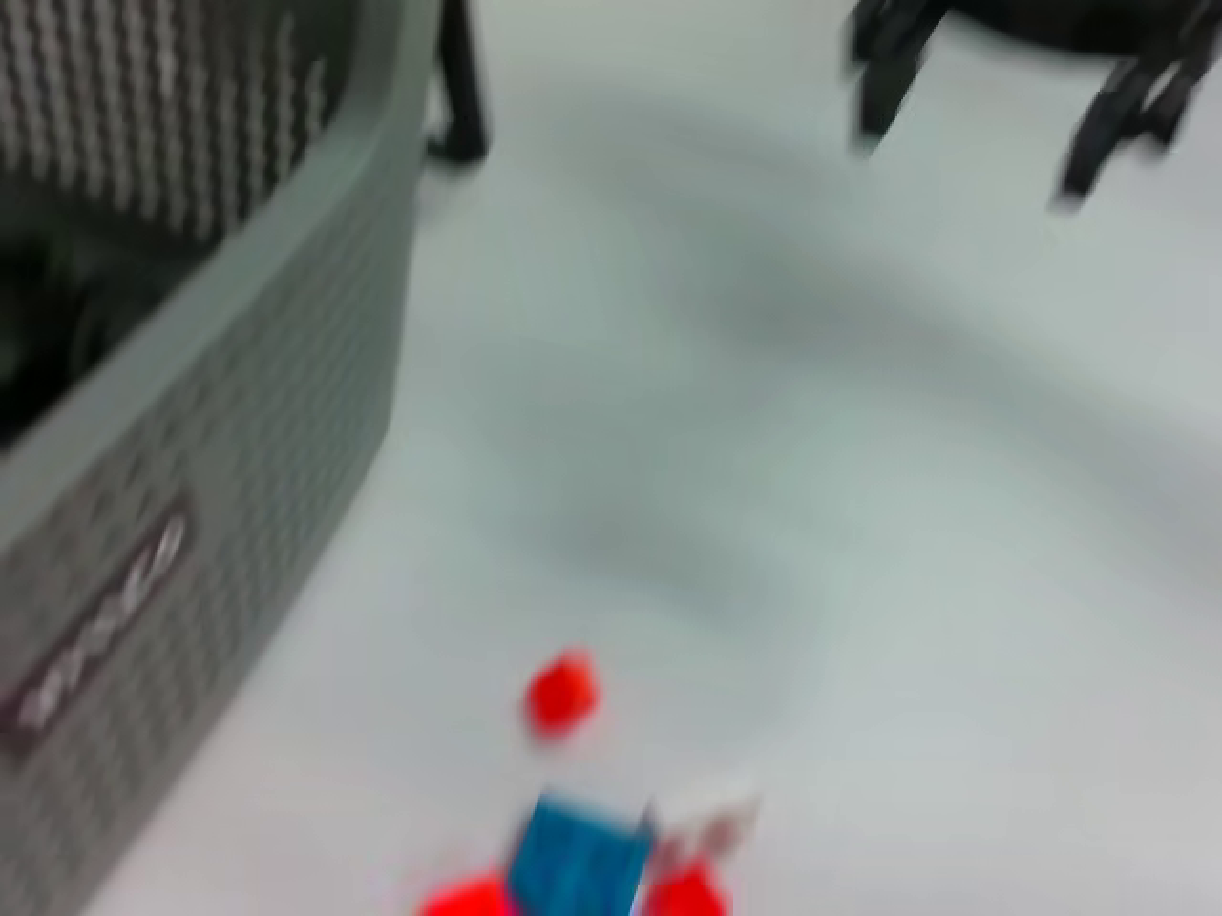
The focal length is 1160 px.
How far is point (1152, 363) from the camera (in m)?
0.502
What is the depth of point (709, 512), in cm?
39.8
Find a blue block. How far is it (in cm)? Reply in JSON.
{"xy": [579, 859], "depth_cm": 29.7}
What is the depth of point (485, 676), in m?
0.339
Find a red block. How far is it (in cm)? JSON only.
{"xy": [560, 691], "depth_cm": 32.5}
